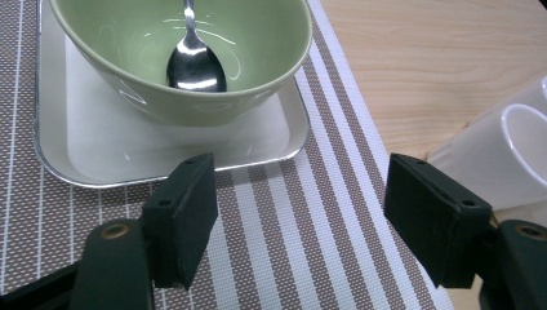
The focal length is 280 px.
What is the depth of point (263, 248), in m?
0.165
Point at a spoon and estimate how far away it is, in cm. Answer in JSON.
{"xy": [194, 67], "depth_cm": 16.3}
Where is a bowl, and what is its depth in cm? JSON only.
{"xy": [125, 32], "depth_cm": 16.7}
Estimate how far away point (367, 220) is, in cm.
19.4
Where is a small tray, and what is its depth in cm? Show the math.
Position in the image: (105, 147)
Endpoints: (37, 85), (273, 161)
Apparent size = sqrt((273 - 37)^2 + (161 - 85)^2) = 248 px
Physical size: about 13.6 cm
Distance = focal length * physical size / apparent size = 280 * 13.6 / 248 = 15.4 cm
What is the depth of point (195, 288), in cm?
14.6
